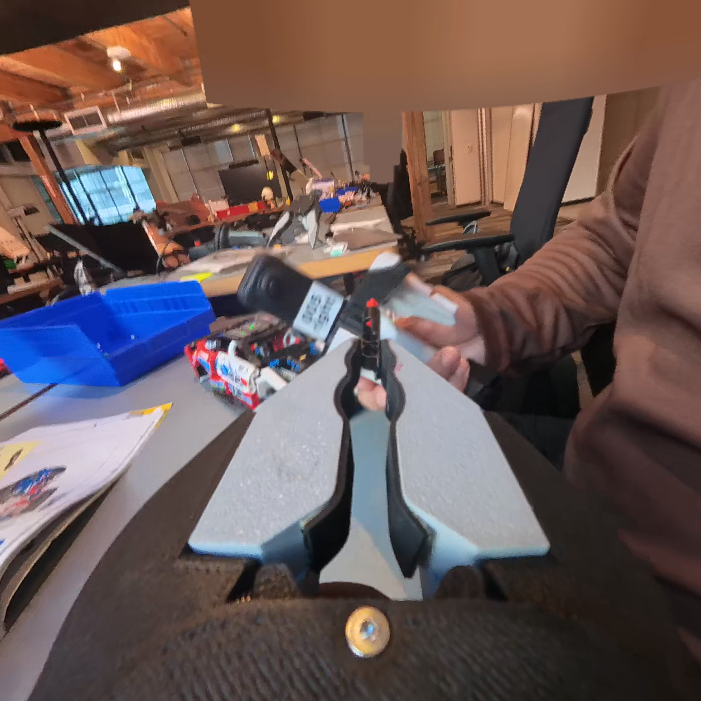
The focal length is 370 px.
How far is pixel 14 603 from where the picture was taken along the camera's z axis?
0.233m

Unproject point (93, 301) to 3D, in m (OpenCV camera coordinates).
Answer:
(-0.504, -0.093, 0.769)

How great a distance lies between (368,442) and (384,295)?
0.142m

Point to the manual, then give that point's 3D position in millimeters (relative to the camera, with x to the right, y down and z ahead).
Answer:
(31, 483), at (-296, 126, 352)

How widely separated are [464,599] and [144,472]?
0.355 metres

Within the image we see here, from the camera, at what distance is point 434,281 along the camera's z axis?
216.0 centimetres

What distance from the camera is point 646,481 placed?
0.191 metres

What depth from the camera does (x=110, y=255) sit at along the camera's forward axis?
3.200 feet

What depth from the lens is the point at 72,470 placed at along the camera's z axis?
1.181 ft

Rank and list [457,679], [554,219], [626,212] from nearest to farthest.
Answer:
[457,679] → [626,212] → [554,219]

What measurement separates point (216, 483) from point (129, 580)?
0.021m

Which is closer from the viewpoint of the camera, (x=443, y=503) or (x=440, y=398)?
(x=443, y=503)

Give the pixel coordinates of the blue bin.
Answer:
(97, 328)

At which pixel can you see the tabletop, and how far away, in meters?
(175, 436), 0.382 meters

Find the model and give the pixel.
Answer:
(247, 360)

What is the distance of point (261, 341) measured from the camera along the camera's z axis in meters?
0.442

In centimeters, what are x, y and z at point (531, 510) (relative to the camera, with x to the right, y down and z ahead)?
(3.5, 3.1, 6.6)

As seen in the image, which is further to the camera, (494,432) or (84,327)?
(84,327)

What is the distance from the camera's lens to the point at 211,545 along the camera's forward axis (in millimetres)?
64

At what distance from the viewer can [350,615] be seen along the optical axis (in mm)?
49

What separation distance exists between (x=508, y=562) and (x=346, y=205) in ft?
9.328
